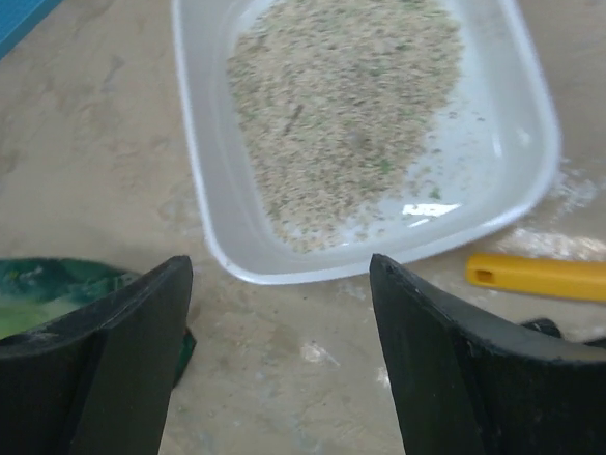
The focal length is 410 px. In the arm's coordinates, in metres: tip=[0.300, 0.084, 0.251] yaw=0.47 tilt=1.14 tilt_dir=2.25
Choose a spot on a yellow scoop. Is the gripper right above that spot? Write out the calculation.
Yellow scoop: at (536, 276)
Where the gripper would land: (395, 285)
Offset right in the image ≈ 0.105 m
Offset up in the image ≈ 0.003 m
Image right, in the arm's axes = (cos(yaw), sin(yaw)) = (cos(0.47), sin(0.47)) = (0.892, 0.453)
Image up, in the arm's axes = (-sin(yaw), cos(yaw)) = (-0.453, 0.892)
Move = offset right × image right + offset up × image up = 0.105 × (0.892, 0.453) + 0.003 × (-0.453, 0.892) = (0.092, 0.050) m
New position = tip + move = (0.300, 0.084) + (0.092, 0.050) = (0.392, 0.134) m
Length of the move = √(0.092² + 0.050²) = 0.105 m
Lined up (within 0.02 m)? 0.105 ≥ 0.02, so no
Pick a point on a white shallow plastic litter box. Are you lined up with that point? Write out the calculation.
White shallow plastic litter box: at (498, 129)
Where the gripper would land: (395, 285)
Offset right in the image ≈ 0.093 m
Offset up in the image ≈ 0.124 m
Image right, in the arm's axes = (cos(yaw), sin(yaw)) = (cos(0.47), sin(0.47)) = (0.892, 0.453)
Image up, in the arm's axes = (-sin(yaw), cos(yaw)) = (-0.453, 0.892)
Move = offset right × image right + offset up × image up = 0.093 × (0.892, 0.453) + 0.124 × (-0.453, 0.892) = (0.027, 0.153) m
New position = tip + move = (0.300, 0.084) + (0.027, 0.153) = (0.327, 0.237) m
Length of the move = √(0.027² + 0.153²) = 0.155 m
Lined up (within 0.02 m)? 0.155 ≥ 0.02, so no
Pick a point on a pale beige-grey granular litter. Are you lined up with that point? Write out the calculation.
Pale beige-grey granular litter: at (342, 74)
Where the gripper would land: (395, 285)
Offset right in the image ≈ -0.032 m
Offset up in the image ≈ 0.196 m
Image right, in the arm's axes = (cos(yaw), sin(yaw)) = (cos(0.47), sin(0.47)) = (0.892, 0.453)
Image up, in the arm's axes = (-sin(yaw), cos(yaw)) = (-0.453, 0.892)
Move = offset right × image right + offset up × image up = -0.032 × (0.892, 0.453) + 0.196 × (-0.453, 0.892) = (-0.117, 0.160) m
New position = tip + move = (0.300, 0.084) + (-0.117, 0.160) = (0.183, 0.244) m
Length of the move = √((-0.117)² + 0.160²) = 0.198 m
Lined up (within 0.02 m)? 0.198 ≥ 0.02, so no
